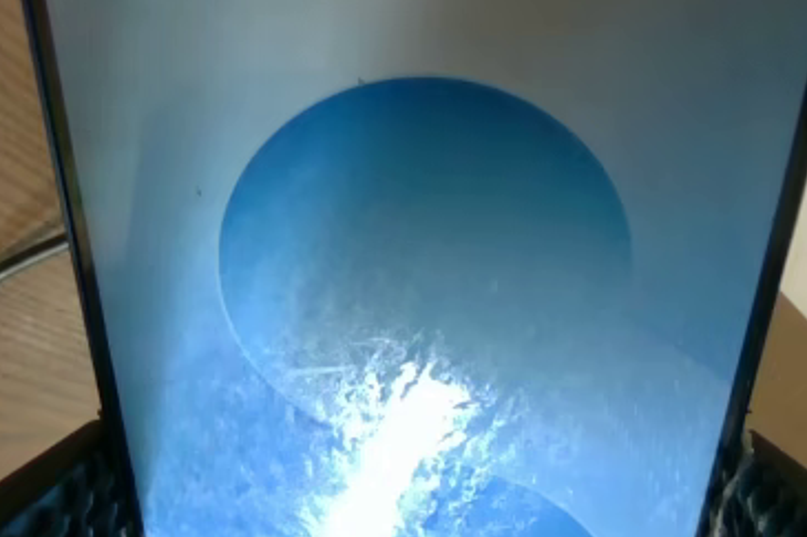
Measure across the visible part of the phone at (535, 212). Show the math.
Real size ≈ 7.6 cm
Opposite edges: (65, 212), (794, 212)
Size in the image = 794 − 65 = 729 px
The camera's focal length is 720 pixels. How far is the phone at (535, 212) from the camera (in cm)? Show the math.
Depth = focal length × real size ÷ size in the image = 720 × 7.6 ÷ 729 = 7.5 cm
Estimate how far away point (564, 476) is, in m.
0.09
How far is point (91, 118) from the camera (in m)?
0.07
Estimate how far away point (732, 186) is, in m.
0.07
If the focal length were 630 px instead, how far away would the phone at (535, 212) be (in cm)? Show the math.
Depth = focal length × real size ÷ size in the image = 630 × 7.6 ÷ 729 = 6.6 cm
